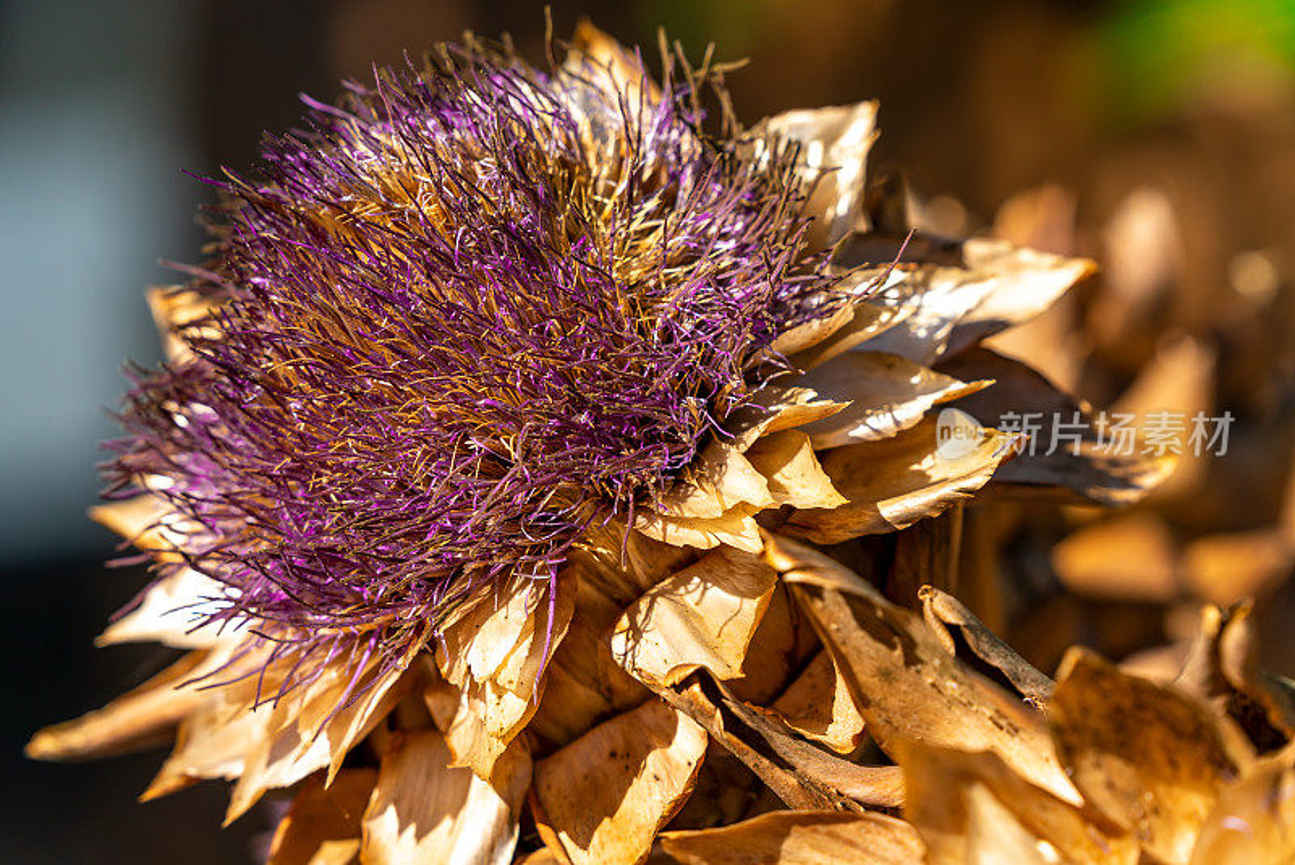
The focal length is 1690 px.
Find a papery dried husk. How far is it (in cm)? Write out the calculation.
Position in the image: (272, 728)
Edges: (143, 796), (405, 682)
Size in pixels = sqrt((405 - 143)^2 + (796 - 682)^2) = 286 px
Physical size ≈ 2.9 cm
Depth = focal length * physical size / size in pixels = 1690 * 2.9 / 286 = 17.1 cm
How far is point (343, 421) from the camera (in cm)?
16.8
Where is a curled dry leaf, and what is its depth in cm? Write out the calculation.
Position in the image: (925, 686)
Edges: (789, 575), (1077, 796)
Size in pixels = sqrt((1077 - 789)^2 + (796 - 575)^2) = 363 px
Physical size ≈ 3.1 cm
Depth = focal length * physical size / size in pixels = 1690 * 3.1 / 363 = 14.4 cm
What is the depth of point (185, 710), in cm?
18.9
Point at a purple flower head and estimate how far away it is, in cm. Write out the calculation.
Position in the image: (463, 340)
Edges: (162, 559), (764, 141)
Size in pixels = sqrt((764 - 162)^2 + (559 - 141)^2) = 733 px
Physical size ≈ 7.3 cm
Depth = focal length * physical size / size in pixels = 1690 * 7.3 / 733 = 16.8 cm
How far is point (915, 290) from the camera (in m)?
0.177
